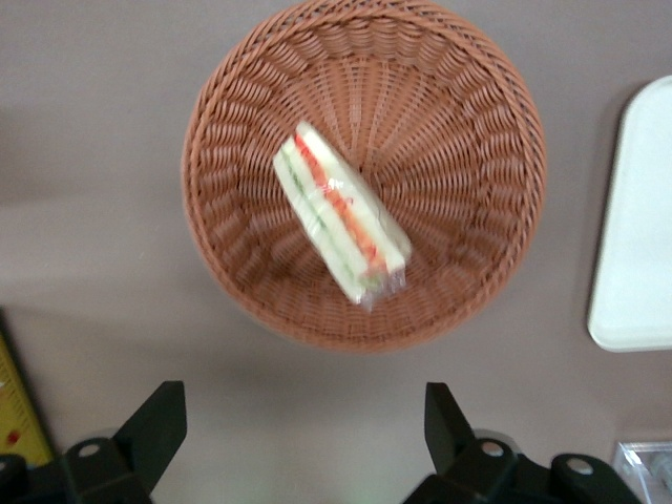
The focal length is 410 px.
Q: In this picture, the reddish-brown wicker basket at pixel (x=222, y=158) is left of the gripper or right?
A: For the reddish-brown wicker basket at pixel (x=222, y=158), it's left.
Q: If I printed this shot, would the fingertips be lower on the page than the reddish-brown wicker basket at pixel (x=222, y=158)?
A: Yes.
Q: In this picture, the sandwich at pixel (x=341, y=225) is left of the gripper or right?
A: For the sandwich at pixel (x=341, y=225), it's right.
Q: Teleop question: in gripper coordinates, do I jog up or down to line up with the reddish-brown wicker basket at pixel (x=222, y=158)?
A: To aim directly at the reddish-brown wicker basket at pixel (x=222, y=158), the end effector must shift, in its own frame, up.
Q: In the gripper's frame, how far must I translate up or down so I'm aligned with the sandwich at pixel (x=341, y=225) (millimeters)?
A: The TCP, moving up or down in the end effector's frame to center on the sandwich at pixel (x=341, y=225), needs to go 53 millimeters up.
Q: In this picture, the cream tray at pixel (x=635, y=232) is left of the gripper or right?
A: For the cream tray at pixel (x=635, y=232), it's right.
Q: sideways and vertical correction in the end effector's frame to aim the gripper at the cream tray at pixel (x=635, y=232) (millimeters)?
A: The in-plane displacement from the gripper axis to the cream tray at pixel (x=635, y=232) amounts to 299 millimeters to the right and 38 millimeters up.
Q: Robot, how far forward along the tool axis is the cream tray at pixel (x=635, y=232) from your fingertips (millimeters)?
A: Something like 234 millimeters.
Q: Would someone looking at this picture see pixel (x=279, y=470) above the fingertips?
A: No.
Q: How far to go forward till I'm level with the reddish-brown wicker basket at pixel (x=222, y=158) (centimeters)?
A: 20.0 centimeters or so.
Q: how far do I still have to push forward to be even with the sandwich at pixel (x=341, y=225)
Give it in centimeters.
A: 13.8 centimeters or so.
